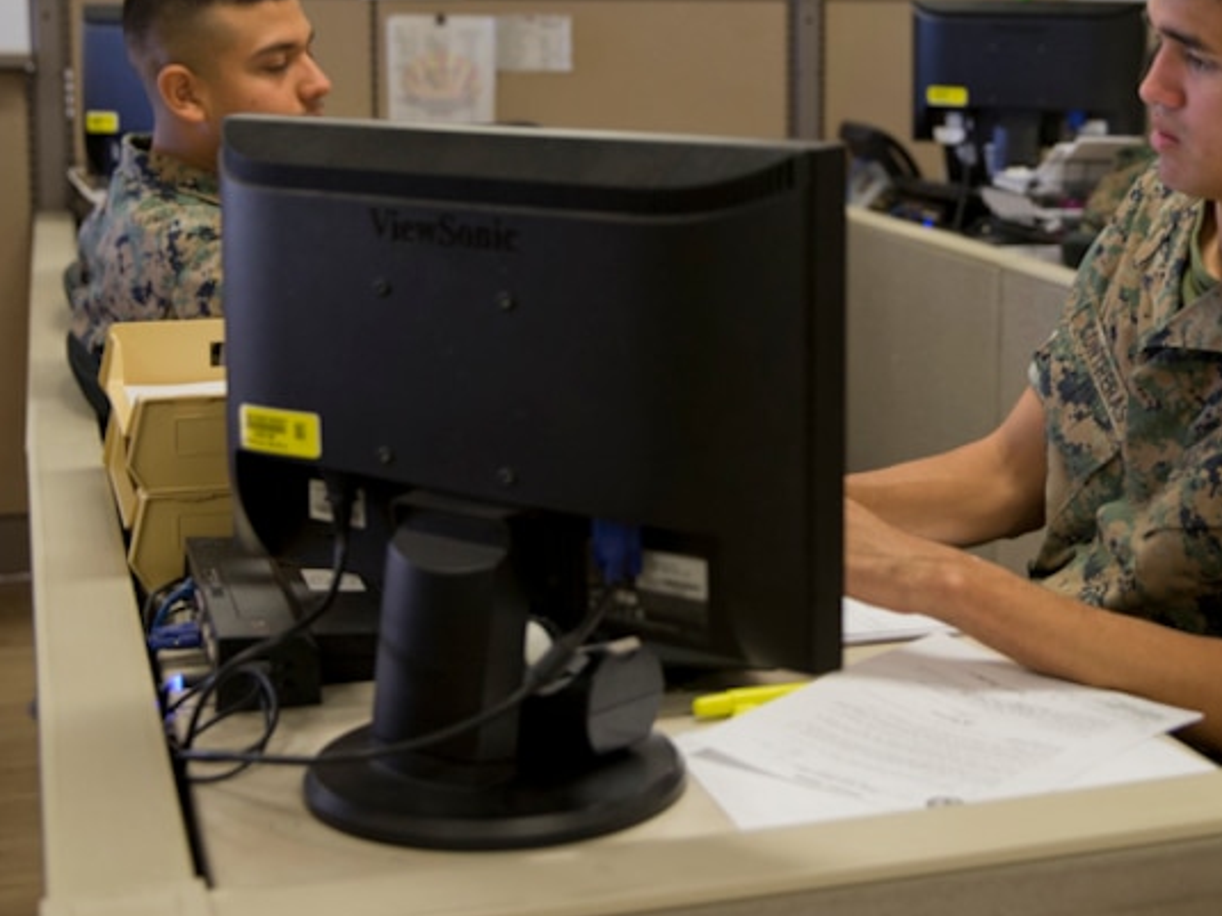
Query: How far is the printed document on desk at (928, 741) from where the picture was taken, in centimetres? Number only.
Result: 179.1
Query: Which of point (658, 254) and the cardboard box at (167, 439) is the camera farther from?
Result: cardboard box at (167, 439)
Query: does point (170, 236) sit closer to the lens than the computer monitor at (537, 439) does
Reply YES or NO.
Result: NO.
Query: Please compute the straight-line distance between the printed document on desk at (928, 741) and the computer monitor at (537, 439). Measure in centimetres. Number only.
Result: 30.0
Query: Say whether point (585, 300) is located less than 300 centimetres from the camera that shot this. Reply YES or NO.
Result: YES.
